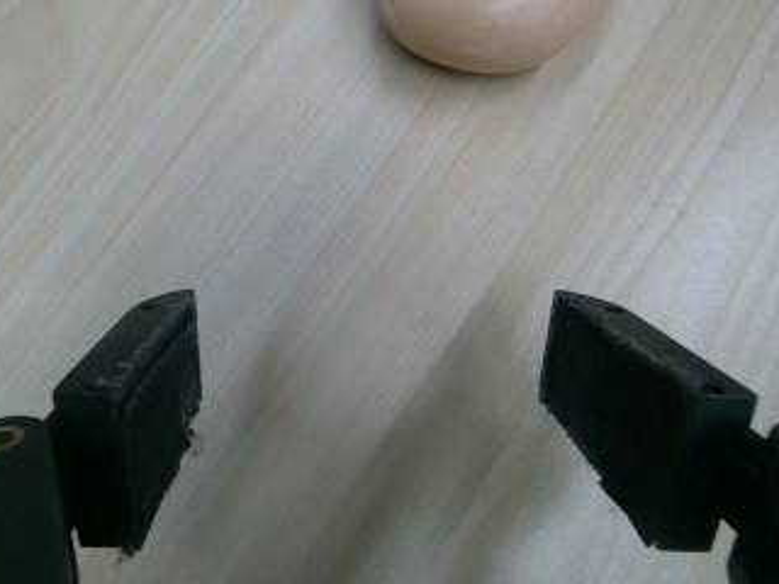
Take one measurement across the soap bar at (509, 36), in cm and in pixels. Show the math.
Physical size ≈ 4.2 cm
Opposite edges: (393, 36), (573, 36)
Size in the image = 573 - 393 = 180 px
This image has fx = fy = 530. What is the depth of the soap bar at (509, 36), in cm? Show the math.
Distance from the camera = focal length × physical size / size in the image = 530 × 4.2 / 180 = 12.4 cm
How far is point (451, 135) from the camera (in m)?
0.14
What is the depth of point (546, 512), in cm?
11.6
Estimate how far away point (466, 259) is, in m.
0.13
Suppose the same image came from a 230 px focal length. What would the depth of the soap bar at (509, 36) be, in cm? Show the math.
Distance from the camera = focal length × physical size / size in the image = 230 × 4.2 / 180 = 5.4 cm
